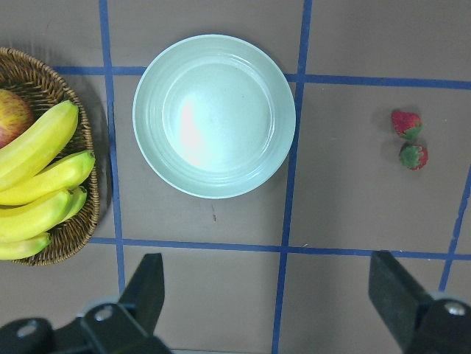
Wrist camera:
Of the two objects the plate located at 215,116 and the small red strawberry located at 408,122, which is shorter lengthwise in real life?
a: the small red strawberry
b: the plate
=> a
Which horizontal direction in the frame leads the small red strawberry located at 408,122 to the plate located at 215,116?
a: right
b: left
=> b
